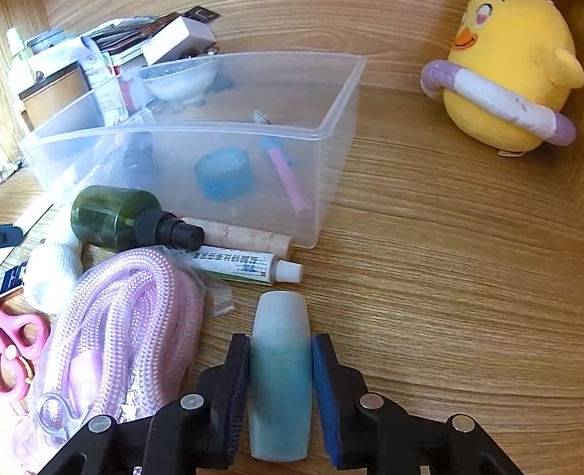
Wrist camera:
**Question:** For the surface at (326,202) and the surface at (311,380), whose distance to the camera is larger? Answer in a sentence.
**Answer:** The surface at (326,202) sits farther back.

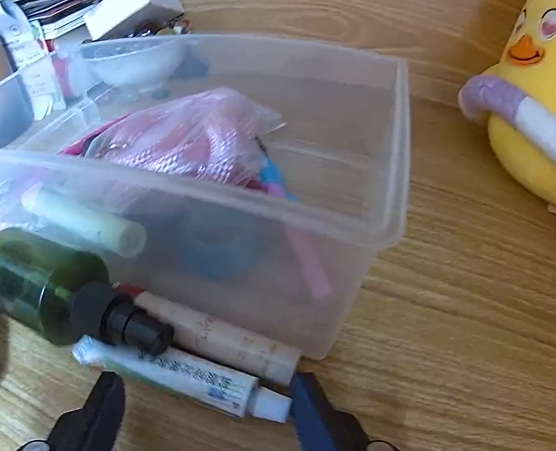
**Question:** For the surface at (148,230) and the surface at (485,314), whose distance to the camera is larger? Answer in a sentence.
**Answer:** The surface at (485,314) sits farther back.

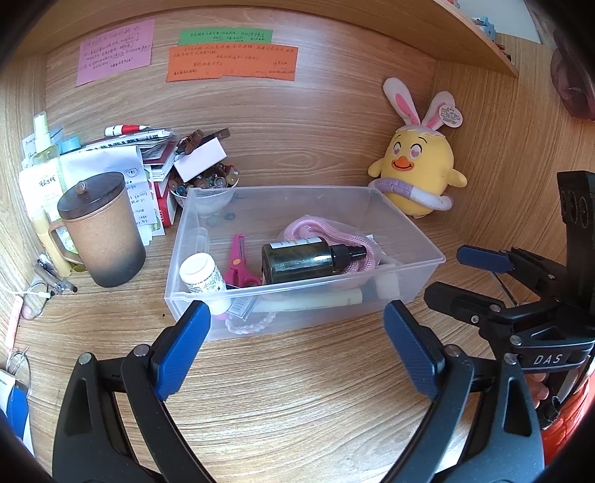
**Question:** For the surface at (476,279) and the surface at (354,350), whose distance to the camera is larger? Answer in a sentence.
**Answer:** The surface at (476,279) sits farther back.

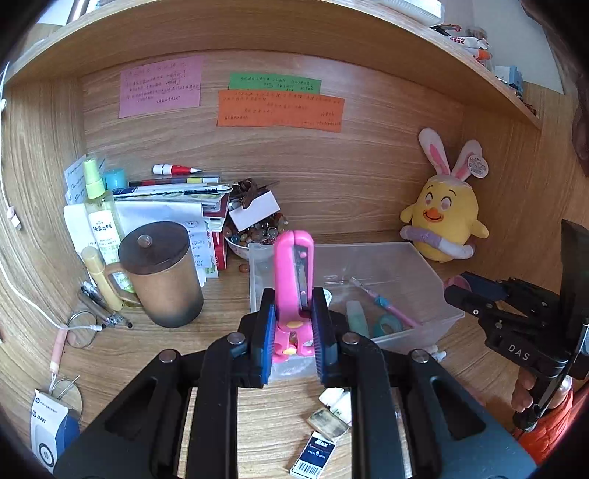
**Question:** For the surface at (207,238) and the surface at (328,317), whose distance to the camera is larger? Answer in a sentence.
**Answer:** The surface at (207,238) sits farther back.

